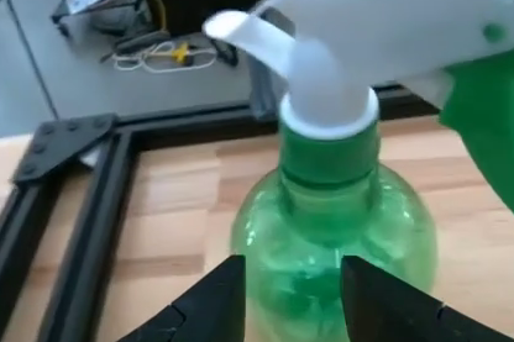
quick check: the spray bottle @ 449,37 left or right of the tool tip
Right.
